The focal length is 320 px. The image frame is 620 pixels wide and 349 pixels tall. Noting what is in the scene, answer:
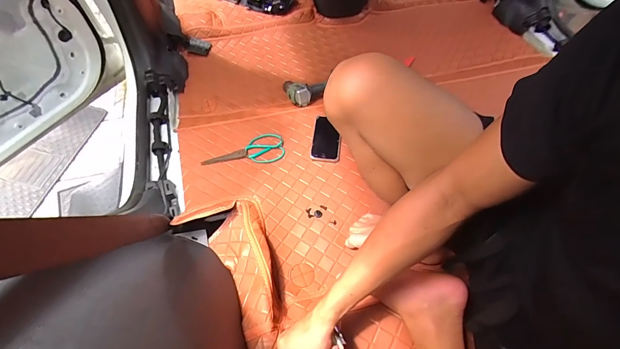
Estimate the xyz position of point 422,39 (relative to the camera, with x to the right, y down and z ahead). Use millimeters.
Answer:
(435, -523, 1233)

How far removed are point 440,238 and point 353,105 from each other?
21.6 centimetres

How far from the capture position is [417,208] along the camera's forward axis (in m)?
0.426

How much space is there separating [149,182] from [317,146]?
0.453 m

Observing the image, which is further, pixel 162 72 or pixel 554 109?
pixel 162 72

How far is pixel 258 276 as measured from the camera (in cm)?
62.2

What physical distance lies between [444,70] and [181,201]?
1086mm

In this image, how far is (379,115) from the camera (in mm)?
429

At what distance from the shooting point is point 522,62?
101.4cm

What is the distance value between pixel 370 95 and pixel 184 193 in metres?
0.575

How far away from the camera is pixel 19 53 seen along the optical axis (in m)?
0.753

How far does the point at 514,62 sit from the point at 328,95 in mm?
895

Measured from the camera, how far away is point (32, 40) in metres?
0.764

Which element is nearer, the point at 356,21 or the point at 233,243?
the point at 233,243

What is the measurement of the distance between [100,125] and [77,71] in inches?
23.55

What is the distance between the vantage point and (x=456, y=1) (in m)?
1.222

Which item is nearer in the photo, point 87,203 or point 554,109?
point 554,109

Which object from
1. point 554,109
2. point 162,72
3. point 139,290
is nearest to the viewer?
point 554,109

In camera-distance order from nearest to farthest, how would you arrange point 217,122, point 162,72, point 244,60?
point 217,122, point 162,72, point 244,60

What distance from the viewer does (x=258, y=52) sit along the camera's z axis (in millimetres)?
1171

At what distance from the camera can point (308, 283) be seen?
2.252 ft

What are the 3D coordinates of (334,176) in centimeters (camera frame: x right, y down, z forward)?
(6.4, 0.5, 82.1)

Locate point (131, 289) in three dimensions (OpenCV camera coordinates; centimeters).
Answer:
(-24.7, 15.9, 43.9)
